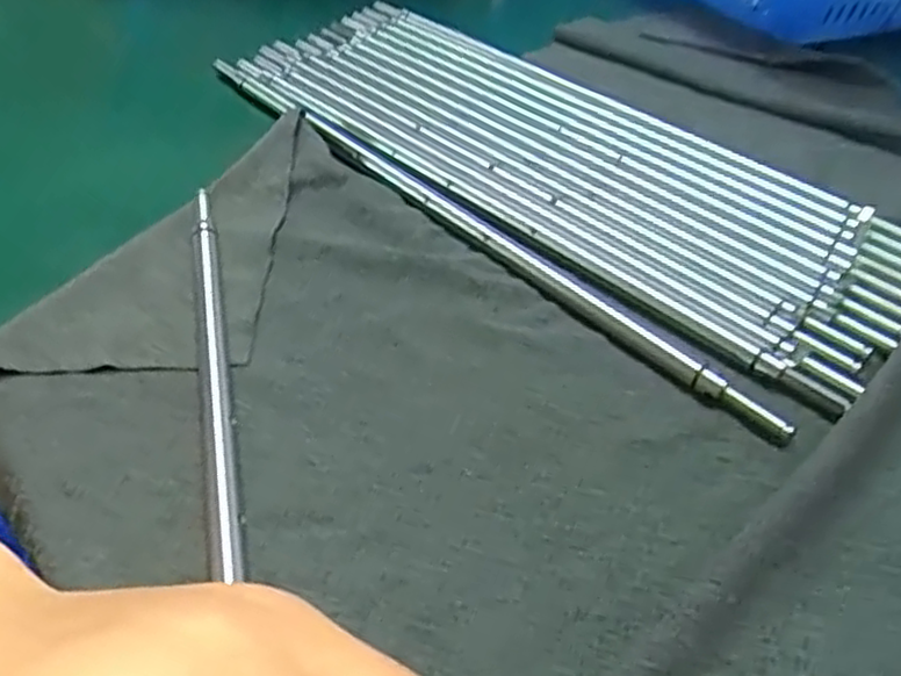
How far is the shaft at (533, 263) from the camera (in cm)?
25.9
